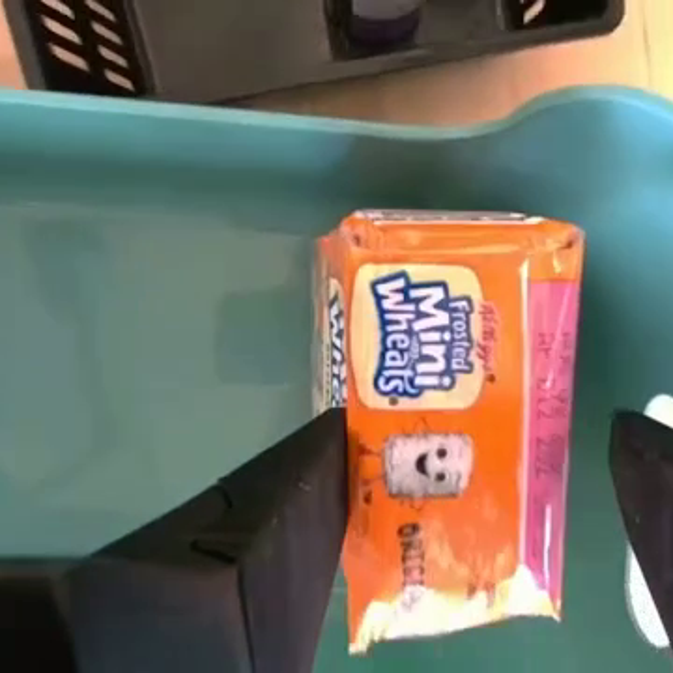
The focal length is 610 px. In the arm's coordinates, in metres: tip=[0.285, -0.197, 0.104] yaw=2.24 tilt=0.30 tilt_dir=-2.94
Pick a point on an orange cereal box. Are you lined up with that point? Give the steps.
Orange cereal box: pixel (443, 286)
Going straight down, the gripper lands at: (488, 437)
Error right in the image ≈ -0.010 m
Error up in the image ≈ 0.027 m
Image right, in the arm's axes = (cos(yaw), sin(yaw)) = (cos(2.24), sin(2.24)) = (-0.620, 0.784)
Image up, in the arm's axes = (-sin(yaw), cos(yaw)) = (-0.784, -0.620)
Move = error right · image right + error up · image up = -0.010 · (-0.620, 0.784) + 0.027 · (-0.784, -0.620) = (-0.015, -0.025) m
Goal = tip + move = (0.285, -0.197) + (-0.015, -0.025) = (0.270, -0.222) m
Length of the move = √((-0.015)² + (-0.025)²) = 0.029 m
Lined up (within 0.02 m)? 0.029 ≥ 0.02, so no
